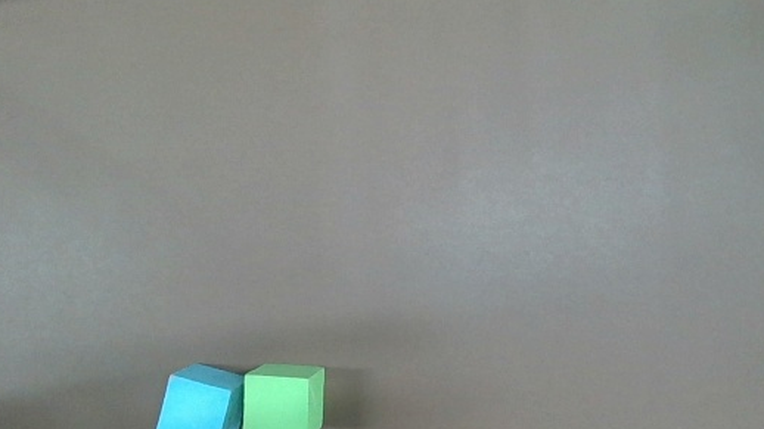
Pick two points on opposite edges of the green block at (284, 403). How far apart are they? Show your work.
Actual size ≈ 7.1 cm
Edge pixels: (243, 402), (321, 405)
Size in pixels = √((321 − 243)² + (405 − 402)²) = 78 px
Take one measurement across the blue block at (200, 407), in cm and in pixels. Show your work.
Actual size ≈ 7.0 cm
Edge pixels: (164, 398), (241, 418)
Size in pixels = √((241 − 164)² + (418 − 398)²) = 80 px
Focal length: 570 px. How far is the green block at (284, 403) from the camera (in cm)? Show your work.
Distance from the camera = focal length × actual size / size in pixels = 570 × 7.1 / 78 = 51.9 cm
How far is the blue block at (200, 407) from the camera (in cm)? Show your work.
Distance from the camera = focal length × actual size / size in pixels = 570 × 7.0 / 80 = 49.9 cm
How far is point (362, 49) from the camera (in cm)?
55.7
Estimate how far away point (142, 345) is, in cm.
57.4
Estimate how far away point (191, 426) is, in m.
0.516
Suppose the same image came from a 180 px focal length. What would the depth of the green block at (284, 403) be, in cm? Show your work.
Distance from the camera = focal length × actual size / size in pixels = 180 × 7.1 / 78 = 16.4 cm
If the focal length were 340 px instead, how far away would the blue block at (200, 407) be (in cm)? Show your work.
Distance from the camera = focal length × actual size / size in pixels = 340 × 7.0 / 80 = 29.8 cm
